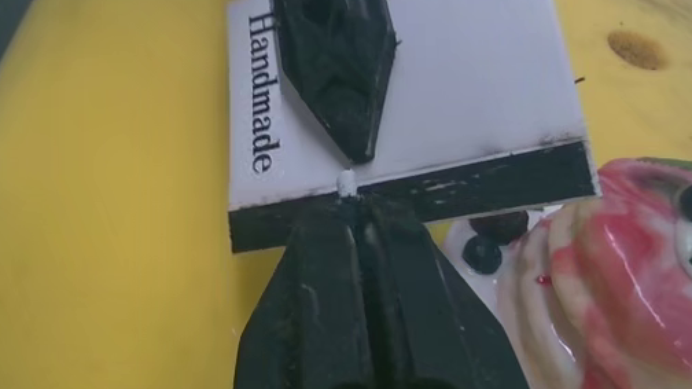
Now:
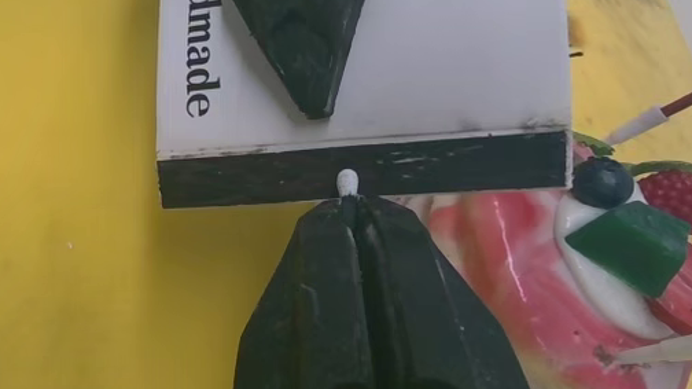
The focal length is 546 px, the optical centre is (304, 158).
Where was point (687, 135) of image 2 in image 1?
out of view
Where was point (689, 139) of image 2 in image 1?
out of view
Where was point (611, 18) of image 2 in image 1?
out of view
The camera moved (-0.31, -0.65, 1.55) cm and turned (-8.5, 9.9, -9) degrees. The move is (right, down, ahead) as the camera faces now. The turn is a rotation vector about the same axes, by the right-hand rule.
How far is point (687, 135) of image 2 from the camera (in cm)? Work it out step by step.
Match in image 1: out of view, so can't triangulate
Estimated depth ≈ 36.2 cm
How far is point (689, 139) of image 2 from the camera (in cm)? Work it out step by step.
Match in image 1: out of view, so can't triangulate
Estimated depth ≈ 36.1 cm
